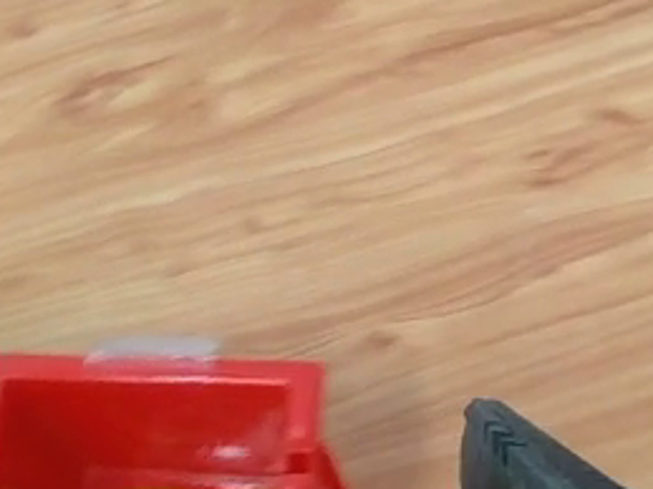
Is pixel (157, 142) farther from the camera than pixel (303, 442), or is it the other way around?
Comparing pixel (303, 442) and pixel (157, 142), the more distant object is pixel (157, 142).
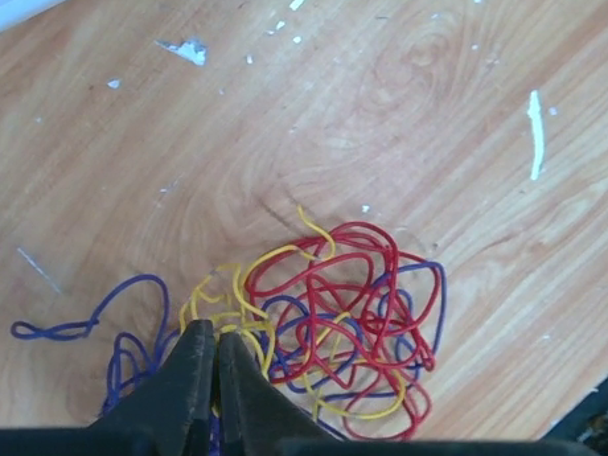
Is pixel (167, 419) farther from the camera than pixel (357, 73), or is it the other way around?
Comparing pixel (357, 73) and pixel (167, 419), the more distant object is pixel (357, 73).
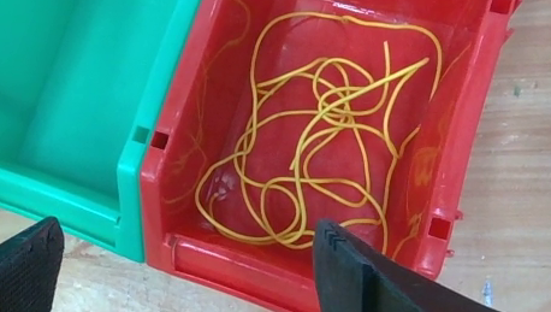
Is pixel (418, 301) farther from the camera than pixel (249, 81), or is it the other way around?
Comparing pixel (249, 81) and pixel (418, 301), the more distant object is pixel (249, 81).
